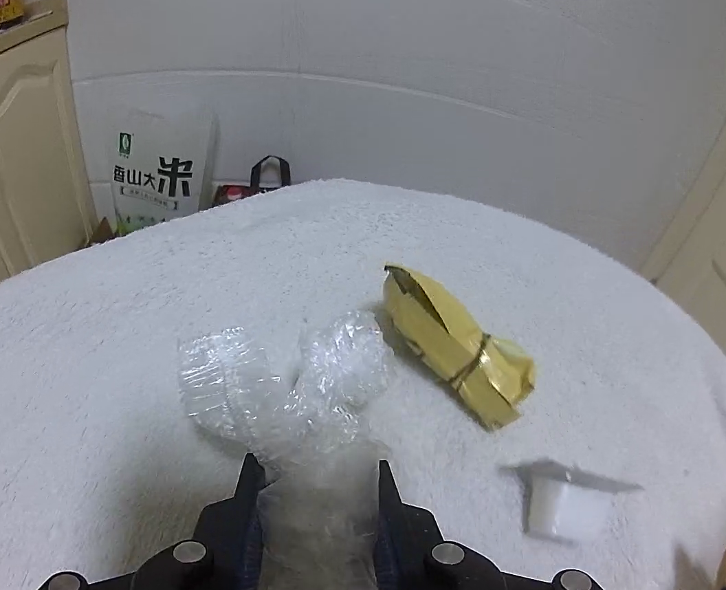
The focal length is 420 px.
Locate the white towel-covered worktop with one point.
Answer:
(51, 406)

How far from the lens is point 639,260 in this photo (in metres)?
0.93

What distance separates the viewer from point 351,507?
0.335ft

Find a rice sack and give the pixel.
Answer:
(157,171)

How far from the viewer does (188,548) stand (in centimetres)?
6.5

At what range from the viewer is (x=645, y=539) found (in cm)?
16.6

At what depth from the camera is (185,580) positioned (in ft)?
0.18

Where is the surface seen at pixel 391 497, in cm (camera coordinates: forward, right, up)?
(9.4, 0.8, -4.8)

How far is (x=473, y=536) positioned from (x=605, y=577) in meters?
0.08

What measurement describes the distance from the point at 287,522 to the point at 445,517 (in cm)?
8.8

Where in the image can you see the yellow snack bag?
[458,342]

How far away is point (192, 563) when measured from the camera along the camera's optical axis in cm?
6.0

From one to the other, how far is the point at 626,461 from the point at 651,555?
0.06 m

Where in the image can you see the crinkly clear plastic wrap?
[313, 406]

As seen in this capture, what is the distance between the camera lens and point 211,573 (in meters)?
0.06

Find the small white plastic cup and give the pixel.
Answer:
(553, 506)

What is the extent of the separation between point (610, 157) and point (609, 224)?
0.17 m

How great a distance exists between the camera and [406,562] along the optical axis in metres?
0.07

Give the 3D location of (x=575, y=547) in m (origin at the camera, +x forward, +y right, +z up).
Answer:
(0.159, 0.105, -0.113)
